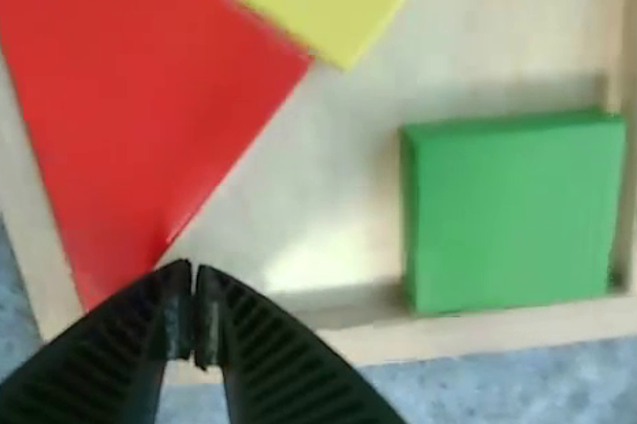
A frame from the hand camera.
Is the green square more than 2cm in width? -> yes
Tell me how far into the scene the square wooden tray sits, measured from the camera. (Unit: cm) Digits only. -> 10.4
